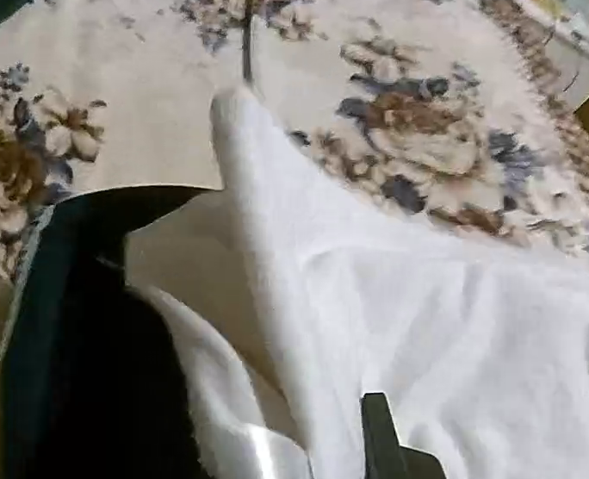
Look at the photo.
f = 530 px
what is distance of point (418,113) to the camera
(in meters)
0.589 m
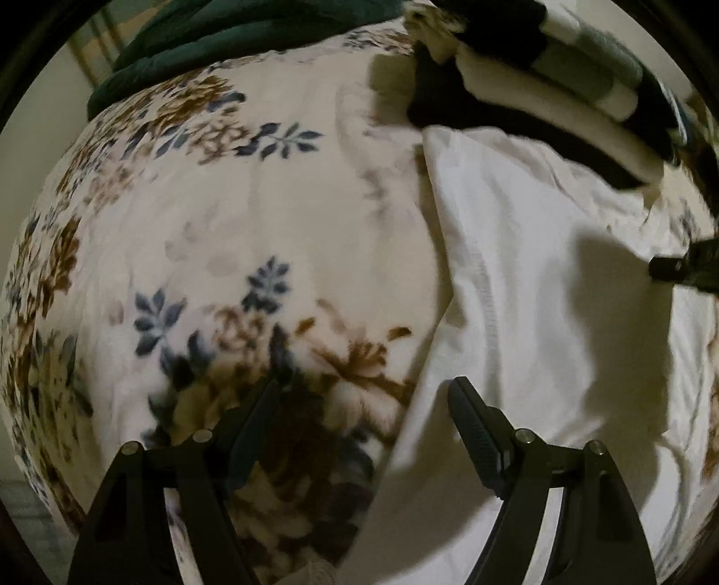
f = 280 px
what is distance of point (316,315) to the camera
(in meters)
0.146 m
